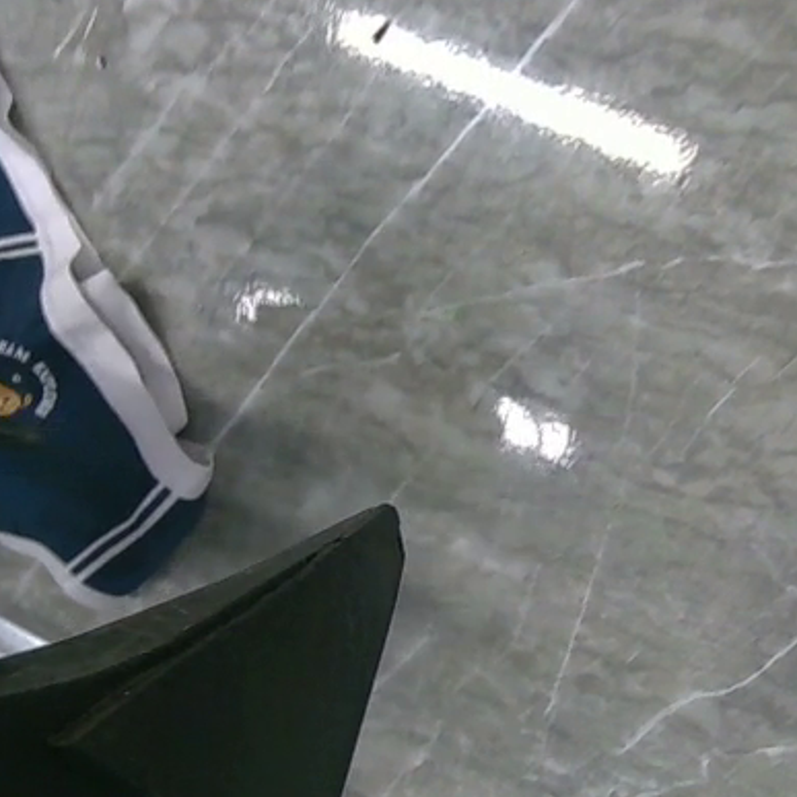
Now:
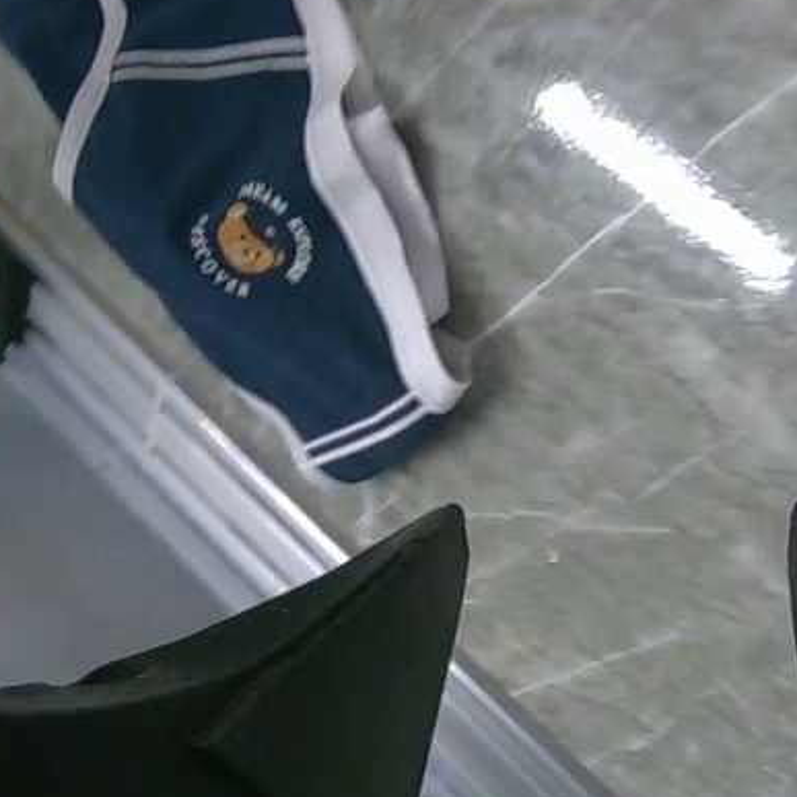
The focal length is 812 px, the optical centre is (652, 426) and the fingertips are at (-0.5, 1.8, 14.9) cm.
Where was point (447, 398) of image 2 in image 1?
[195, 483]
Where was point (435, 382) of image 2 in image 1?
[181, 469]
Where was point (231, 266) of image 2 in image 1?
out of view
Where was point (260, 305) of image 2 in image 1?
[11, 445]
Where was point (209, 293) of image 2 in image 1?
out of view
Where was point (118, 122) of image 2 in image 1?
out of view
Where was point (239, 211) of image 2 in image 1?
out of view
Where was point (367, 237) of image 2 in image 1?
[105, 367]
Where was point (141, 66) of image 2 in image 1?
out of view
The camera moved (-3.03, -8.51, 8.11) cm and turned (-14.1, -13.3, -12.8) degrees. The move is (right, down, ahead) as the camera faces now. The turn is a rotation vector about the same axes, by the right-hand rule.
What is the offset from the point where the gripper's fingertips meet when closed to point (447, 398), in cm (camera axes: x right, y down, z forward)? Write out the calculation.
Match in image 1: (195, 483)
Lens distortion: small
Without the rotation = (195, 483) rotated by (14.1, 13.3, 12.8) degrees = (429, 210)
Shift in y = 210 - 398 = -188 px
Pixels from centre = 210 - 426 = -216 px
Depth = (focal length * move down - pixels from centre * move ahead) / shift = (812 * (-8.51) - (-216) * 8.11) / (-188) = (-6910.12 - (-1751.76)) / (-188) = -5158.36 / (-188) = 27.4 cm
Right of the camera = (x - centre x) * depth / focal length = (447 - 652) * 27.4 / 812 = -6.9 cm
Down from the camera = (y - centre y) * depth / focal length = (398 - 426) * 27.4 / 812 = -0.9 cm
Offset = (right, down, depth) - fingertips = (-6.9, -0.9, 27.4) - (-0.5, 1.8, 14.9) = (-6.4, -2.7, 12.5) cm
Is that point where the fingertips would close? no
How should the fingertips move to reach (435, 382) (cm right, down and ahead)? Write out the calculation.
Match in image 1: (181, 469)
Lens distortion: small
Without the rotation = (181, 469) rotated by (14.1, 13.3, 12.8) degrees = (419, 194)
Shift in y = 194 - 382 = -188 px
Pixels from centre = 194 - 426 = -232 px
Depth = (focal length * move down - pixels from centre * move ahead) / shift = (812 * (-8.51) - (-232) * 8.11) / (-188) = (-6910.12 - (-1881.52)) / (-188) = -5028.6 / (-188) = 26.7 cm
Right of the camera = (x - centre x) * depth / focal length = (435 - 652) * 26.7 / 812 = -7.1 cm
Down from the camera = (y - centre y) * depth / focal length = (382 - 426) * 26.7 / 812 = -1.4 cm
Offset = (right, down, depth) - fingertips = (-7.1, -1.4, 26.7) - (-0.5, 1.8, 14.9) = (-6.6, -3.2, 11.8) cm
Is that point where the fingertips would close? no
